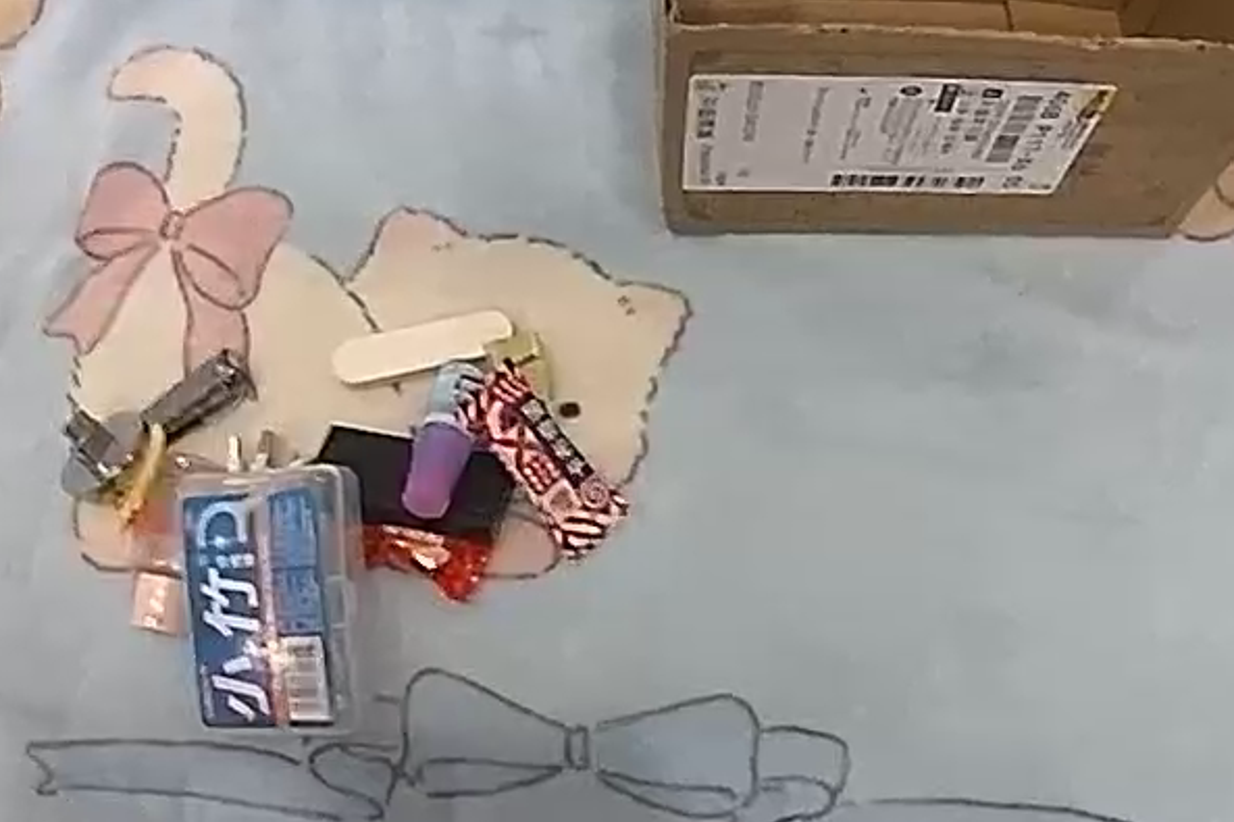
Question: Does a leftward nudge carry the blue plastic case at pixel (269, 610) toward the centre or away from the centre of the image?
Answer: away from the centre

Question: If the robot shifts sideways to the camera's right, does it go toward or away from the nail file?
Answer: away from

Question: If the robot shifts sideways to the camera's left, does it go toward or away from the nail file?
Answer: toward

